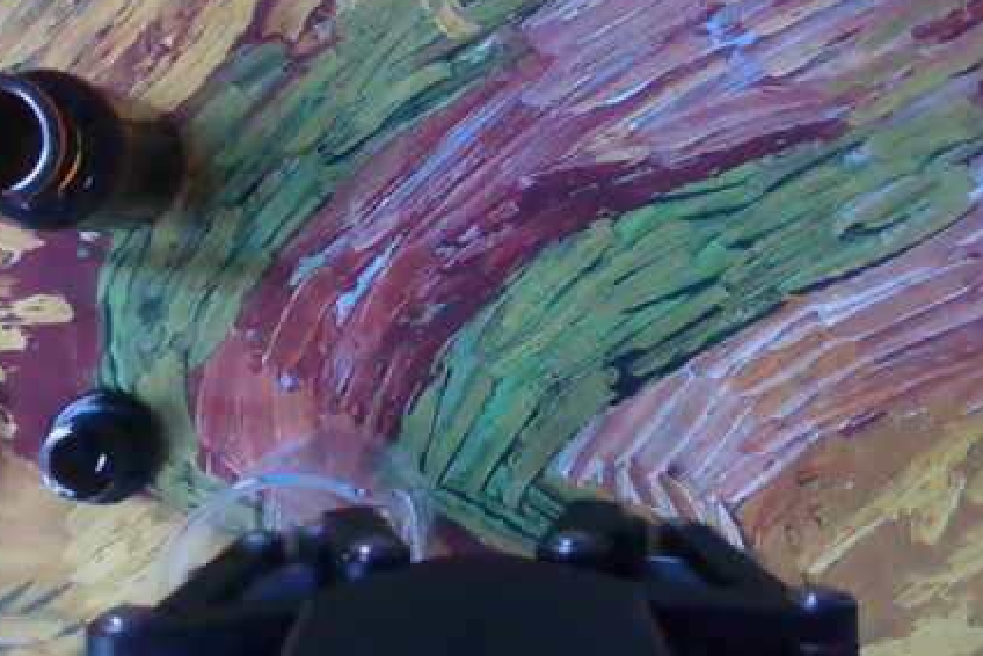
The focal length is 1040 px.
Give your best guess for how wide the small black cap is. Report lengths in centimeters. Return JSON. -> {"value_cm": 4.3}
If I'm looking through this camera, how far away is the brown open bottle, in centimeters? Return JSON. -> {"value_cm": 33.9}
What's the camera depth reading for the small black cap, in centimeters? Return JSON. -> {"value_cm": 40.9}
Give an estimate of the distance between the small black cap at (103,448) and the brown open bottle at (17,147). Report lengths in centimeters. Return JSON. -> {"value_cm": 13.2}
